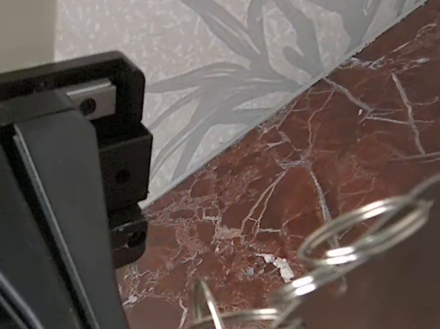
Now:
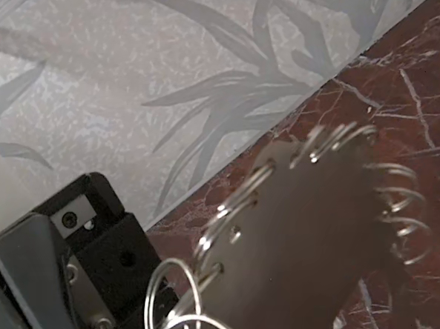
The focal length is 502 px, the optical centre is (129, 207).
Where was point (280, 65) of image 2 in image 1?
[271, 60]
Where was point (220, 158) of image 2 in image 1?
[206, 150]
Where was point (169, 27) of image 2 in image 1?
[164, 12]
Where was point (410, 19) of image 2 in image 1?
[403, 25]
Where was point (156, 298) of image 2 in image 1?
moved
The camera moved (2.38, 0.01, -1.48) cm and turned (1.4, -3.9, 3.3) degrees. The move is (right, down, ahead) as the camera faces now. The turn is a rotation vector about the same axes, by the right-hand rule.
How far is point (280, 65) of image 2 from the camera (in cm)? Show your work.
Same point in image 1: (271, 60)
Lens distortion: small, but non-square pixels can throw off triangulation
Estimated depth ≈ 73.8 cm
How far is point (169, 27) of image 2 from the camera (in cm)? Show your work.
Same point in image 1: (164, 12)
Lens distortion: small, but non-square pixels can throw off triangulation
Estimated depth ≈ 68.4 cm
